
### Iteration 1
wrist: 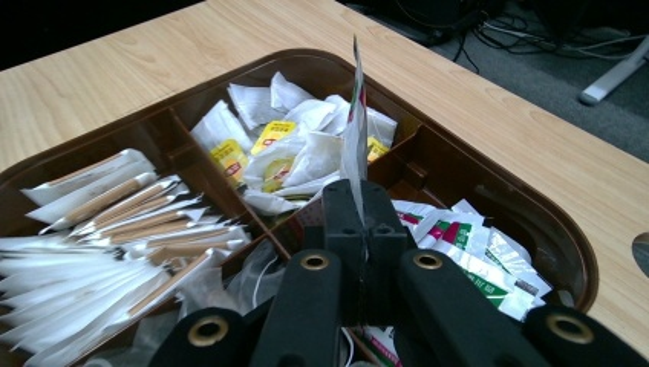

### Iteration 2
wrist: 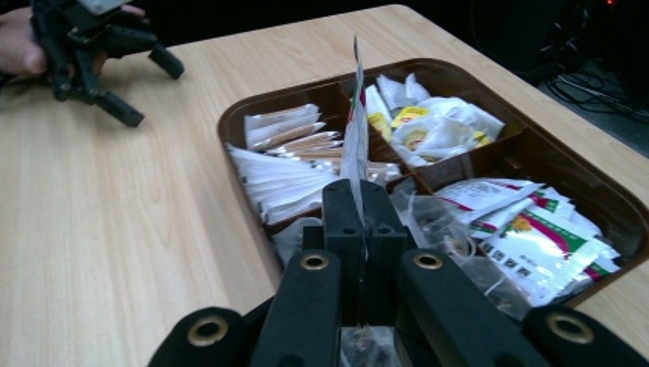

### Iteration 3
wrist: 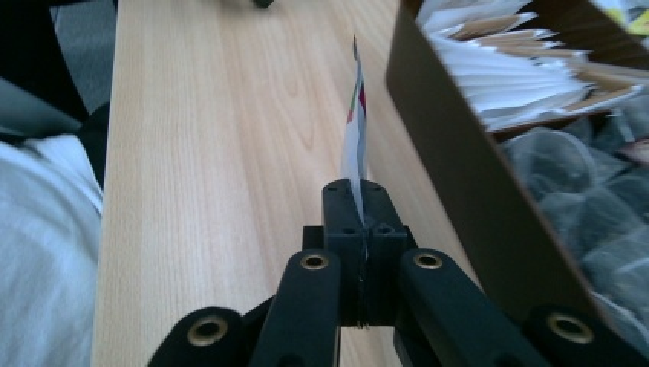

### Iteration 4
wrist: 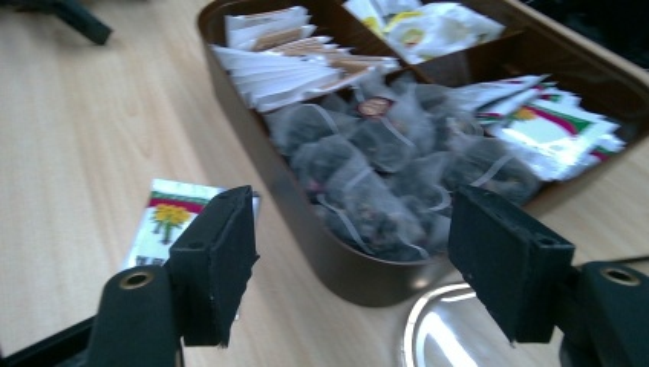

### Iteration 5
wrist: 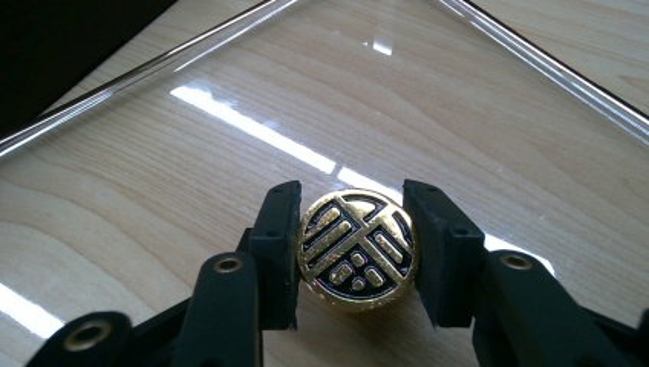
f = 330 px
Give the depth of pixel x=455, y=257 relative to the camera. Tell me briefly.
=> Approximately 69 millimeters.
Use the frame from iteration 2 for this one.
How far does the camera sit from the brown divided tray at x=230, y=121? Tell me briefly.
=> Looks like 280 millimeters.
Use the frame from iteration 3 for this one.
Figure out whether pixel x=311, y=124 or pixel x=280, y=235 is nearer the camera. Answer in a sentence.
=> Pixel x=280, y=235 is nearer the lens.
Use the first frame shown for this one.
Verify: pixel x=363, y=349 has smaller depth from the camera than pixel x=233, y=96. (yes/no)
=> Yes
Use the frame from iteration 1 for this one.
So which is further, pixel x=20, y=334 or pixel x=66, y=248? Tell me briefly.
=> pixel x=66, y=248
